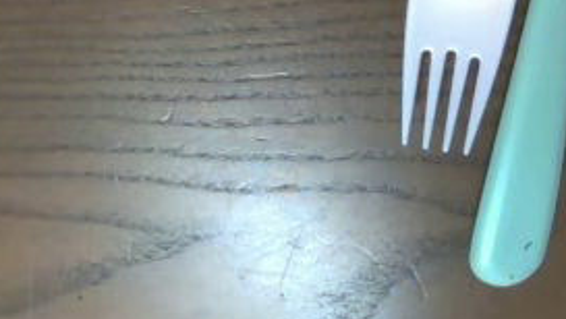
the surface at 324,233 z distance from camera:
195 mm.
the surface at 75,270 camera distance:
212 mm.
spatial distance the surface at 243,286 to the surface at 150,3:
88 mm.
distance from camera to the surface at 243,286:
206 mm.
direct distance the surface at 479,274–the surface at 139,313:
106 mm.
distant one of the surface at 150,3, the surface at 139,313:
The surface at 139,313.
